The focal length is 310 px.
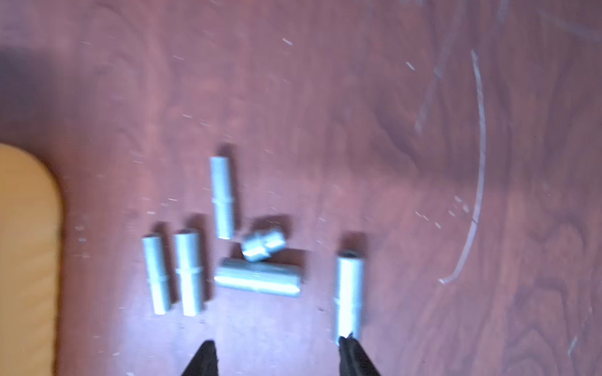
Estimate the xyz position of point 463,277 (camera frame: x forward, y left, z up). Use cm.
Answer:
(17.0, -8.7, -4.5)

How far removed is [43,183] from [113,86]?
7.2 centimetres

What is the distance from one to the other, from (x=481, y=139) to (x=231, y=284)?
0.151 metres

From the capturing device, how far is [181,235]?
17.6 cm

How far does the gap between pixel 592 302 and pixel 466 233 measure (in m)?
0.067

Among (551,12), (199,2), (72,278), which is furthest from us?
(72,278)

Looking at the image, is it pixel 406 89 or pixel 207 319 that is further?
pixel 207 319

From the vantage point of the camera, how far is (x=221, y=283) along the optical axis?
173 millimetres

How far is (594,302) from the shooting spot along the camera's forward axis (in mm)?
162

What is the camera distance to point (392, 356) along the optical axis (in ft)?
0.588

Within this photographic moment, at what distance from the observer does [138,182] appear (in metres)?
0.191

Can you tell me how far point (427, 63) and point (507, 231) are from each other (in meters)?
0.091

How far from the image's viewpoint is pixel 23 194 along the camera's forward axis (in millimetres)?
168

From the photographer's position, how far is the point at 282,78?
0.566 ft

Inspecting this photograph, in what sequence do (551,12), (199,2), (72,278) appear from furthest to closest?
1. (72,278)
2. (199,2)
3. (551,12)

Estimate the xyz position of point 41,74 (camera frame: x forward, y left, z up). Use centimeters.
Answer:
(19.3, 17.2, 7.0)

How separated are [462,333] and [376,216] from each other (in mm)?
75

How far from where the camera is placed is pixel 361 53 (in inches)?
6.52

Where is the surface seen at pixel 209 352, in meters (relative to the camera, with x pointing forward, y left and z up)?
(0.087, 0.027, -0.044)

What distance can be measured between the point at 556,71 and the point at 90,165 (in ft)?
0.877

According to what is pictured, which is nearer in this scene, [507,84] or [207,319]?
[507,84]

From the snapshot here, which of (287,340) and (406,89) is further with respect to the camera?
(287,340)

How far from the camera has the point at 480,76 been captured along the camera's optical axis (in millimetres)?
159
